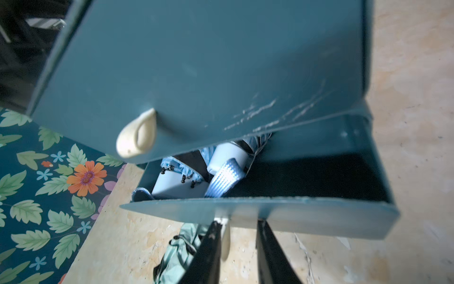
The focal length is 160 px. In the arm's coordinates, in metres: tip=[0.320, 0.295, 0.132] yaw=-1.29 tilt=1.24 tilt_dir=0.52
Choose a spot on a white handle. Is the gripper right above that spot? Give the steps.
White handle: pixel (136, 139)
Going straight down, the gripper lands at: (234, 229)
Offset right in the picture ≈ -0.003 m
Offset up in the picture ≈ 0.019 m
Picture right, in the arm's axes = (cos(yaw), sin(yaw)) = (cos(-1.29), sin(-1.29)) = (0.277, -0.961)
Picture up, in the arm's axes = (-sin(yaw), cos(yaw)) = (0.961, 0.277)
Move = offset right * picture right + offset up * picture up = -0.003 * (0.277, -0.961) + 0.019 * (0.961, 0.277) = (0.017, 0.008) m
Goal = tip + move = (0.320, 0.295) + (0.017, 0.008) = (0.337, 0.303) m
Distance to move = sqrt(0.017^2 + 0.008^2) = 0.019 m
Lined up (within 0.02 m)? 0.019 < 0.02, so yes
